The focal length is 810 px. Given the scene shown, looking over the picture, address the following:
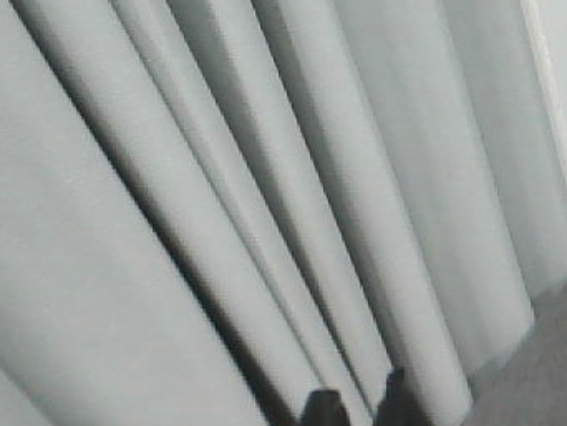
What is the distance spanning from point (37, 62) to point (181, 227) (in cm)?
11.8

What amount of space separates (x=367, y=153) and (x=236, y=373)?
17.3 cm

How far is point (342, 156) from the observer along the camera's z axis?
0.56 meters

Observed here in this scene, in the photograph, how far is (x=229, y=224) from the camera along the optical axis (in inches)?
18.83

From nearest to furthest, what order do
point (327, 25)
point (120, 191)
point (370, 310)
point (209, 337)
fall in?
point (120, 191)
point (209, 337)
point (327, 25)
point (370, 310)

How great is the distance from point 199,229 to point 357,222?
5.95 inches

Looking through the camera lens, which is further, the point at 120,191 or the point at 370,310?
the point at 370,310

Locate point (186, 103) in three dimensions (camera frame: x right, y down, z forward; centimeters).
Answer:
(-5.2, -6.0, 45.3)

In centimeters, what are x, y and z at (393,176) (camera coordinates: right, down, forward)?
(7.9, -2.6, 57.9)

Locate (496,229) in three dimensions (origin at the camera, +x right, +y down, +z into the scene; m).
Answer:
(0.178, 0.014, 0.669)

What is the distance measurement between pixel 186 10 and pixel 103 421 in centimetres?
23.4

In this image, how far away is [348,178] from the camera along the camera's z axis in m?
0.57

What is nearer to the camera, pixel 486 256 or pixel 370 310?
pixel 370 310

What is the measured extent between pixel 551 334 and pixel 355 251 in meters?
0.21

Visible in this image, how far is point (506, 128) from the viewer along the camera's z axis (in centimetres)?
69.6

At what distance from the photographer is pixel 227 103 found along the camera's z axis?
1.637 feet

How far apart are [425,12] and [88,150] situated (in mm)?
291

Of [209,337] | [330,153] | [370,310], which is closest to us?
[209,337]

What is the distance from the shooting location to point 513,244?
2.394 ft

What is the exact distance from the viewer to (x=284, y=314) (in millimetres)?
513

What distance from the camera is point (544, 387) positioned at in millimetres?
623

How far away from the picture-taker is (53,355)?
43.7 cm

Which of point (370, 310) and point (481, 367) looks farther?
point (481, 367)
